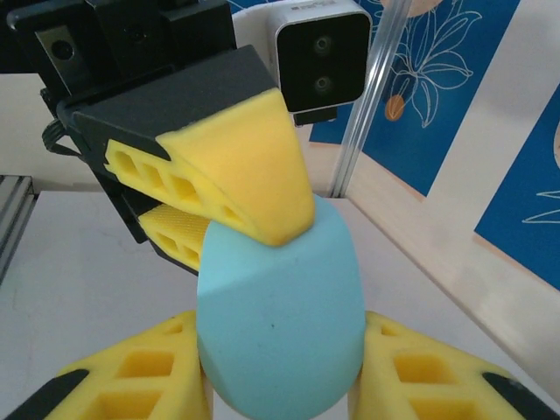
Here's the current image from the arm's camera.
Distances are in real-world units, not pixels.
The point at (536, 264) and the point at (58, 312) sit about 67.9cm from each other.
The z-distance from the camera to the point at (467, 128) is 62.9cm.
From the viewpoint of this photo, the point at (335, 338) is 7.6cm away.
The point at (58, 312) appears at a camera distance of 42.7cm.
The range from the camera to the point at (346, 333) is 7.6cm.
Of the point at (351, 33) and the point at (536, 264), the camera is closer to the point at (351, 33).
